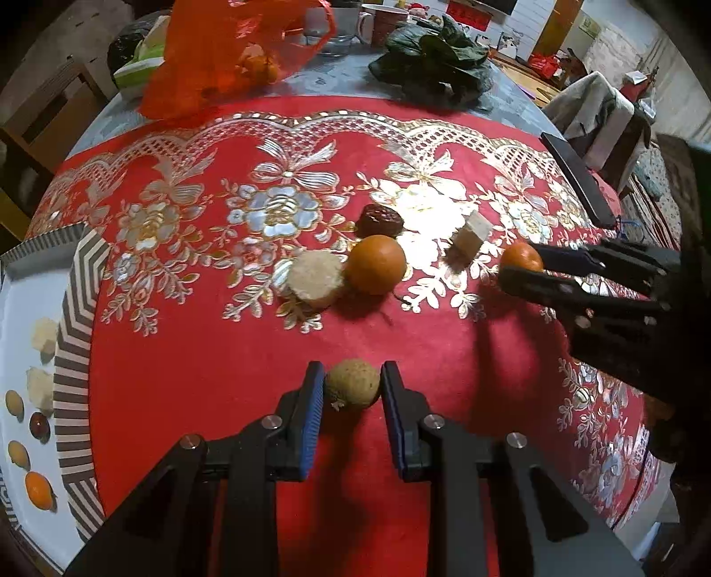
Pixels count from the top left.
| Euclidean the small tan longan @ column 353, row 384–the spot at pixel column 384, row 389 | 0.013 metres |
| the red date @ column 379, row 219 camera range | 0.167 metres |
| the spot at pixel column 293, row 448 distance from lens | 0.071 metres |
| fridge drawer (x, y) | not in the image |
